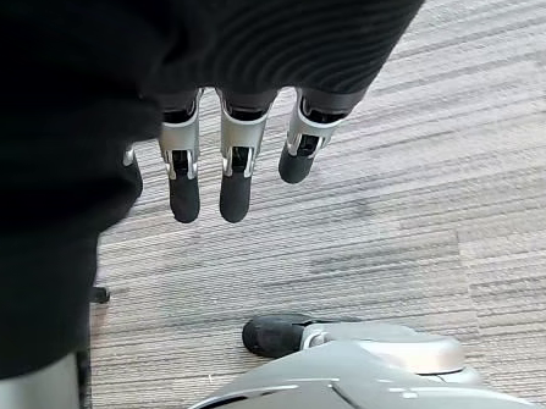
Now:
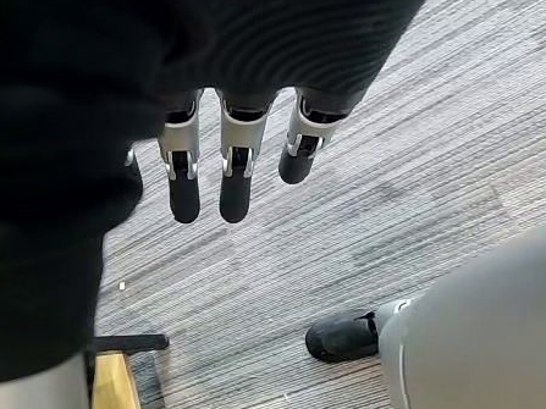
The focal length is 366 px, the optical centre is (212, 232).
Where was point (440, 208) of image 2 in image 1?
[403, 239]
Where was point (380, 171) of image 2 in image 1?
[361, 186]
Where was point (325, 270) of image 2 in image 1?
[281, 268]
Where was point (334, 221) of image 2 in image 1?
[303, 223]
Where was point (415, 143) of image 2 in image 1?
[402, 169]
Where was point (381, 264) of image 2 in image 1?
[334, 277]
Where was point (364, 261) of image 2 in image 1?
[319, 270]
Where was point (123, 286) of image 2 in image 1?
hidden
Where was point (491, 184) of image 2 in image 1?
[456, 230]
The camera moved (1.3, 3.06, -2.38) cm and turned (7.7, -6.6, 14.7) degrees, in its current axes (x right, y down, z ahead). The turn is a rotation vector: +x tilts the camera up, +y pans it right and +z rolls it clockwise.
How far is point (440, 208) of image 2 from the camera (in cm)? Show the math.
Match in image 1: (403, 239)
Lens distortion: small
Without the rotation = (403, 239) rotated by (-7.7, 6.6, -14.7) degrees = (462, 232)
Disparity in y = 232 - 208 = 24 px
Pixels from centre = 232 - 232 = 0 px
Depth = (focal length * move down - pixels from centre * move ahead) / disparity = (366 * 3.06 - 0 * (-2.38)) / 24 = (1119.96 - 0) / 24 = 1119.96 / 24 = 46.7 cm
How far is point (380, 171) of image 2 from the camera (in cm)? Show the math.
Match in image 1: (361, 186)
Lens distortion: small
Without the rotation = (361, 186) rotated by (-7.7, 6.6, -14.7) degrees = (398, 191)
Disparity in y = 191 - 171 = 20 px
Pixels from centre = 191 - 232 = -41 px
Depth = (focal length * move down - pixels from centre * move ahead) / disparity = (366 * 3.06 - (-41) * (-2.38)) / 20 = (1119.96 - 97.58) / 20 = 1022.38 / 20 = 51.1 cm
